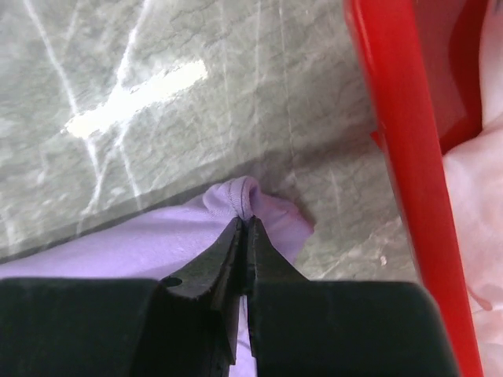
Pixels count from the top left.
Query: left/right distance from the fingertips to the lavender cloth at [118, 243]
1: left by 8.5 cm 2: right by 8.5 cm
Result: 1
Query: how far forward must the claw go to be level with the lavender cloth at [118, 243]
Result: 1.7 cm
